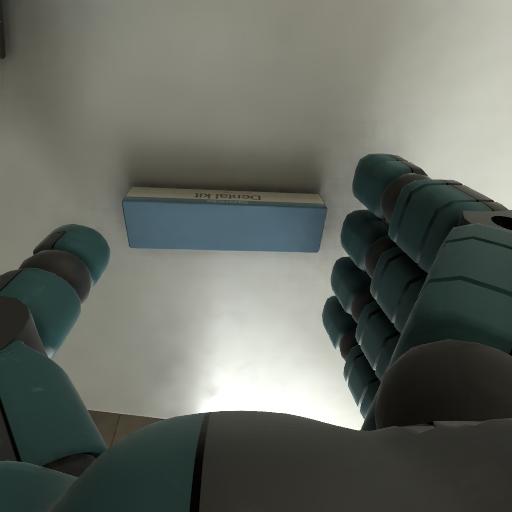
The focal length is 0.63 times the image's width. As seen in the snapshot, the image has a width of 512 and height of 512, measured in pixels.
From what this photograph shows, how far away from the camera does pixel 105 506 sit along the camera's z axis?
0.085ft

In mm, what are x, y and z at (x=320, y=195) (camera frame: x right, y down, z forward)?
(39, -36, 197)

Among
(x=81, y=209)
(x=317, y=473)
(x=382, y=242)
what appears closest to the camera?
(x=317, y=473)

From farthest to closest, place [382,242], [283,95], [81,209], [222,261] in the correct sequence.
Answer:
[222,261], [81,209], [283,95], [382,242]

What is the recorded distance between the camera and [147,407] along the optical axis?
30.1 cm

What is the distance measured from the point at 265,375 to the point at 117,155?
0.688 ft

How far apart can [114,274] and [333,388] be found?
0.22 m

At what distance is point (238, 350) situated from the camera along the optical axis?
267 mm

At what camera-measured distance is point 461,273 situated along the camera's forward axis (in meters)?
0.07

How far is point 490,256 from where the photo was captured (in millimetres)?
72

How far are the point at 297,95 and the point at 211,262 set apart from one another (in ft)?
0.37

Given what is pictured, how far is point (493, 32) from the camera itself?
156mm

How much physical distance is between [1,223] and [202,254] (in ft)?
0.39

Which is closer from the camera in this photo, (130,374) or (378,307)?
(378,307)

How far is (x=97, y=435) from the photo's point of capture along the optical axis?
0.276ft

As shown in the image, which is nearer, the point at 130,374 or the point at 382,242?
the point at 382,242

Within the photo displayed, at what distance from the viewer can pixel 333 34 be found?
0.15m

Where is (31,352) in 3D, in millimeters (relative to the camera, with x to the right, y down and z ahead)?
(-65, 28, 95)

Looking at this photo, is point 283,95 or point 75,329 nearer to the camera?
point 283,95

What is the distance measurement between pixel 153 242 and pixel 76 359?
0.477 ft

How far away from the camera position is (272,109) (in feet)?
0.55

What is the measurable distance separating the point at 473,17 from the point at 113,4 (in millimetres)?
163

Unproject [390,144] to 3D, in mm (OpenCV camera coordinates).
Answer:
(75, -62, 183)
